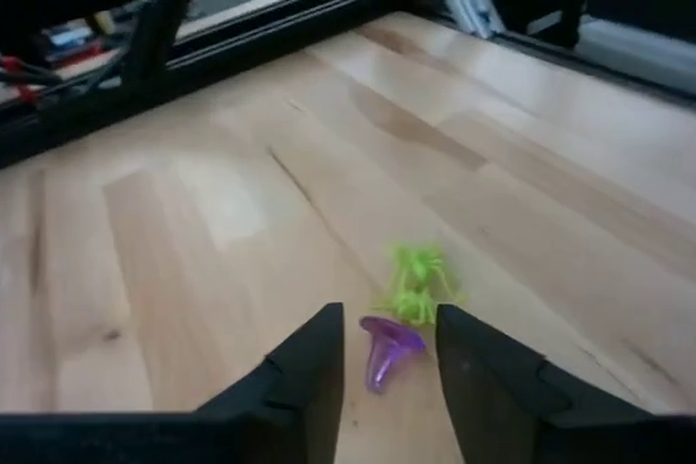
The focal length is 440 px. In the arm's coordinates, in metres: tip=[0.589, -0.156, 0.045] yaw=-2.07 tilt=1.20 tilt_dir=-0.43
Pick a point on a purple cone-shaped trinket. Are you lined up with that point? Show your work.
Purple cone-shaped trinket: at (386, 350)
Going straight down, the gripper lands at: (409, 403)
Gap right in the picture ≈ -0.006 m
Gap up in the picture ≈ 0.019 m
Picture right, in the arm's axes = (cos(yaw), sin(yaw)) = (cos(-2.07), sin(-2.07)) = (-0.479, -0.878)
Picture up, in the arm's axes = (-sin(yaw), cos(yaw)) = (0.878, -0.479)
Move = gap right × picture right + gap up × picture up = -0.006 × (-0.479, -0.878) + 0.019 × (0.878, -0.479) = (0.020, -0.004) m
Goal = tip + move = (0.589, -0.156) + (0.020, -0.004) = (0.609, -0.160) m
Length of the move = √(0.020² + (-0.004)²) = 0.02040 m
Lined up (within 0.02 m)? 0.02040 ≥ 0.02, so no
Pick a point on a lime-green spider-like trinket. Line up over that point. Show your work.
Lime-green spider-like trinket: at (418, 278)
Going straight down, the gripper lands at: (409, 403)
Gap right in the picture ≈ 0.009 m
Gap up in the picture ≈ 0.042 m
Picture right, in the arm's axes = (cos(yaw), sin(yaw)) = (cos(-2.07), sin(-2.07)) = (-0.479, -0.878)
Picture up, in the arm's axes = (-sin(yaw), cos(yaw)) = (0.878, -0.479)
Move = gap right × picture right + gap up × picture up = 0.009 × (-0.479, -0.878) + 0.042 × (0.878, -0.479) = (0.033, -0.028) m
Goal = tip + move = (0.589, -0.156) + (0.033, -0.028) = (0.622, -0.184) m
Length of the move = √(0.033² + (-0.028)²) = 0.043 m
Lined up already (within 0.02 m)? 0.043 ≥ 0.02, so no
